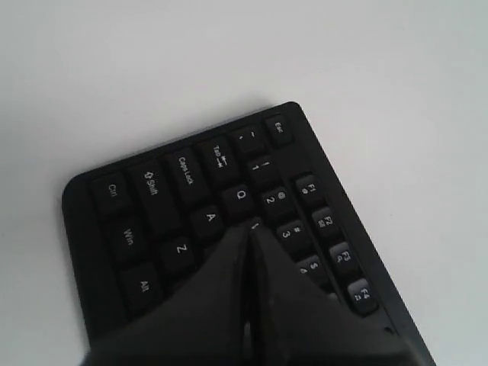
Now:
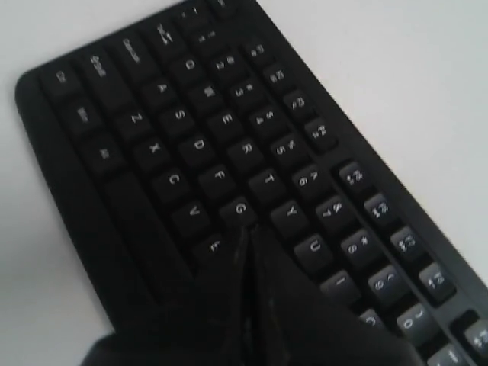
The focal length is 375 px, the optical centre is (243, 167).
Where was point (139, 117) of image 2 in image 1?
[184, 245]
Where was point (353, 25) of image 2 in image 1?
[401, 156]
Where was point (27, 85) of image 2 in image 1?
[75, 190]
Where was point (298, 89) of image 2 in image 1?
[346, 236]
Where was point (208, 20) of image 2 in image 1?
[264, 145]
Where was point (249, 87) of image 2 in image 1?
[298, 227]
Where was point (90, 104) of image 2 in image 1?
[137, 224]
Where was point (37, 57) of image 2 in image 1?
[87, 153]
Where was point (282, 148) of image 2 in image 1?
hidden
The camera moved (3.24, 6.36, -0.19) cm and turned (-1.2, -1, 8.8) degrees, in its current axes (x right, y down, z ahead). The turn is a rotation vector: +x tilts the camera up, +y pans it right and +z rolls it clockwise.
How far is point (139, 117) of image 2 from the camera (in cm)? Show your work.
Same point in image 1: (184, 245)
Lens distortion: small
Without the rotation = (184, 245) rotated by (1.2, 1, -8.8) degrees = (203, 244)
Disparity in y = 244 - 117 = 127 px
Pixels from centre = 244 - 167 = 77 px
Depth = (focal length * move down - pixels from centre * move ahead) / disparity = (375 * 6.36 - 77 * (-0.19)) / 127 = (2385 - (-14.63)) / 127 = 2399.63 / 127 = 18.9 cm
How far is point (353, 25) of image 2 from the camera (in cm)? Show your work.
Same point in image 1: (401, 156)
Lens distortion: small
Without the rotation = (401, 156) rotated by (1.2, 1, -8.8) degrees = (405, 123)
Disparity in y = 123 - 25 = 98 px
Pixels from centre = 123 - 167 = -44 px
Depth = (focal length * move down - pixels from centre * move ahead) / disparity = (375 * 6.36 - (-44) * (-0.19)) / 98 = (2385 - 8.36) / 98 = 2376.64 / 98 = 24.3 cm
